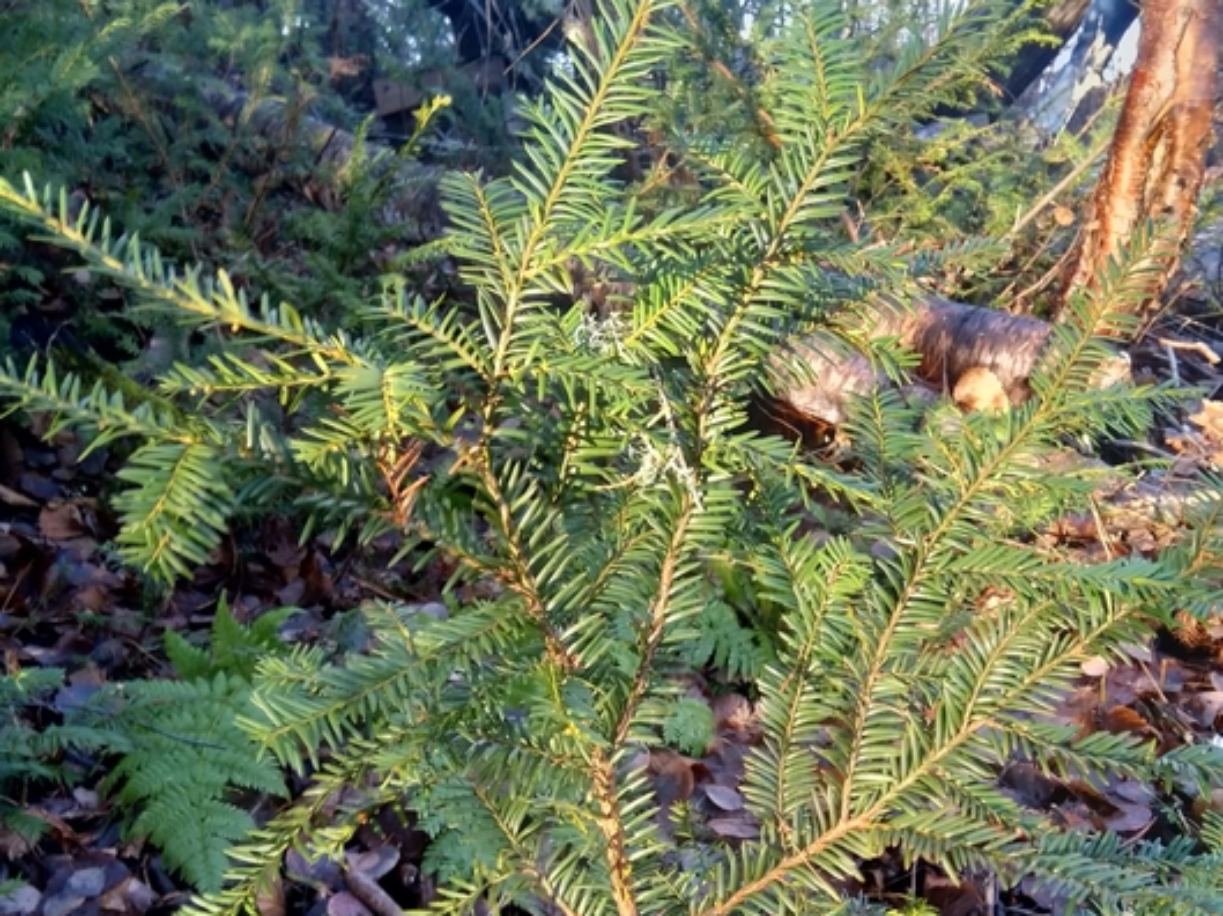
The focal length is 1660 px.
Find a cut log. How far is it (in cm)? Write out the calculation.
Position in the image: (939, 348)
Endpoints: (777, 380), (1120, 362)
Apparent size = sqrt((1120 - 777)**2 + (380 - 362)**2) = 343 px
Real size ~ 42.0 cm
Distance from the camera = focal length * real size / apparent size = 1660 * 42.0 / 343 = 203.3 cm
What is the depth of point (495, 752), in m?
1.01
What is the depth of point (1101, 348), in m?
1.02
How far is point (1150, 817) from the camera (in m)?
1.69
